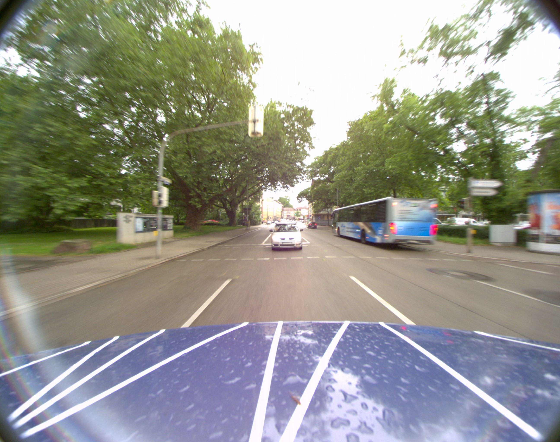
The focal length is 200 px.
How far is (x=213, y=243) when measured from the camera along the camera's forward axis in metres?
14.4

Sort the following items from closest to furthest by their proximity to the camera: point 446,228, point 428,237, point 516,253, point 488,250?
point 428,237, point 516,253, point 488,250, point 446,228

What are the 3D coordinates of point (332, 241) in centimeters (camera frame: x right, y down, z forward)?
(413, 148, 1584)

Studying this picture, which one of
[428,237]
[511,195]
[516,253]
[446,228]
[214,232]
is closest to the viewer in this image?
[428,237]

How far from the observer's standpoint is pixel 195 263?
8.23 metres

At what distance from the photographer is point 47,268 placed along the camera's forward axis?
680 centimetres

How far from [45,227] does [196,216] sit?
14.4 m

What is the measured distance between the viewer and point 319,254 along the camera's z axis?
9.44 meters

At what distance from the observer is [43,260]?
792 centimetres

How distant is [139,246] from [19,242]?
8341mm

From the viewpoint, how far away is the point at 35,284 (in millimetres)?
5380

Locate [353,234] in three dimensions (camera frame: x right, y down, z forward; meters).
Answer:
(5.72, 0.86, 15.62)

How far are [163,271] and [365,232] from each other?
11976 mm

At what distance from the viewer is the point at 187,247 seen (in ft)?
40.3

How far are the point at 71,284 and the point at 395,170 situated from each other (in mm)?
22756

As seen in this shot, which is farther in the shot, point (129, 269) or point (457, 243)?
point (457, 243)

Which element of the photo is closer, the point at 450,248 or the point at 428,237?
the point at 428,237

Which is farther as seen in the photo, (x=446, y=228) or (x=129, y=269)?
(x=446, y=228)

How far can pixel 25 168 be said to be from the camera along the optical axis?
34.8ft

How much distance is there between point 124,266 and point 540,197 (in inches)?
766

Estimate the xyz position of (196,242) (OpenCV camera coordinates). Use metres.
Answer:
(-6.22, 1.45, 14.49)

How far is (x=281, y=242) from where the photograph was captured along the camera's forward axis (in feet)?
34.6

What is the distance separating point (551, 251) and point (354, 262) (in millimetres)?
10701
